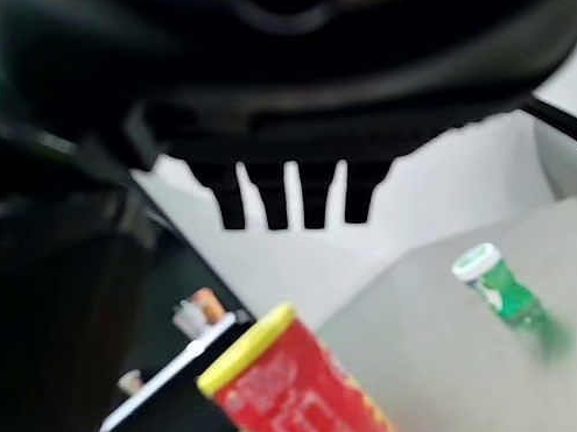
Query: Looking at this photo, what's the depth of pixel x=283, y=287?
Options: 286.8 centimetres | 187.0 centimetres | 121.9 centimetres
Result: 121.9 centimetres
Query: What's the camera depth reading for pixel x=253, y=306?
Options: 120.2 centimetres | 174.6 centimetres
Result: 120.2 centimetres
Query: Depth comparison between pixel x=146, y=150 and pixel x=486, y=213: which is farther?
Options: pixel x=486, y=213 | pixel x=146, y=150
Result: pixel x=486, y=213
Query: What is the distance between the camera and pixel x=565, y=370?
Options: 58.2 centimetres | 26.7 centimetres | 126.7 centimetres
Result: 26.7 centimetres
Query: Give the depth of pixel x=555, y=363 relative to the camera.
Options: 28.4 centimetres | 14.0 centimetres
Result: 28.4 centimetres
Query: Give me the range from the camera to pixel x=307, y=412.
Options: 17.7 centimetres | 11.6 centimetres
Result: 17.7 centimetres
